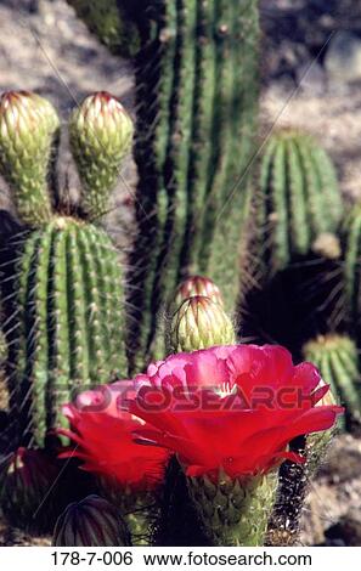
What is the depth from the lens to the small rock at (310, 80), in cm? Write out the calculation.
Opposite edges: (313, 60), (313, 96)
Real size across the line of sight ≈ 3.3 cm
Size in pixels = 96 − 60 = 36 px
Focal length ≈ 1540 px
Distance = focal length × real size ÷ size in pixels = 1540 × 3.3 ÷ 36 = 141.2 cm
